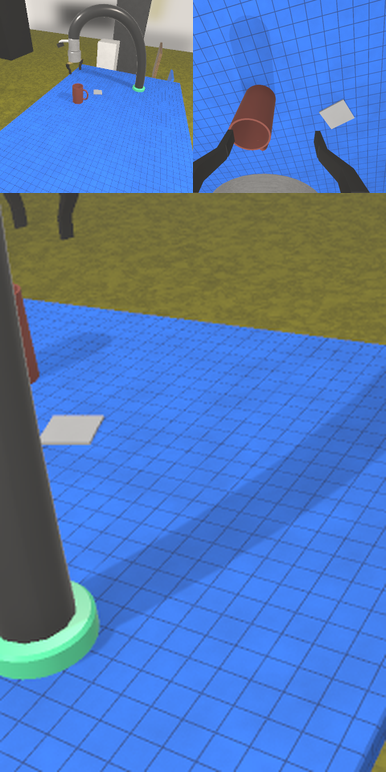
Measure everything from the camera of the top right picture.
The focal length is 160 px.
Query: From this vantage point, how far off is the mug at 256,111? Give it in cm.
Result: It's 24.8cm away.
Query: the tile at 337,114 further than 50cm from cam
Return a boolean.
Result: false
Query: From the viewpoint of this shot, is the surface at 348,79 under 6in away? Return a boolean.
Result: false
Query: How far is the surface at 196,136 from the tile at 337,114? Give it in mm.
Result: I get 346mm.
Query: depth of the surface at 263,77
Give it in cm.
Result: The camera is 31.8cm from the surface at 263,77.
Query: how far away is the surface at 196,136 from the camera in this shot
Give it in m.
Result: Looks like 0.396m.
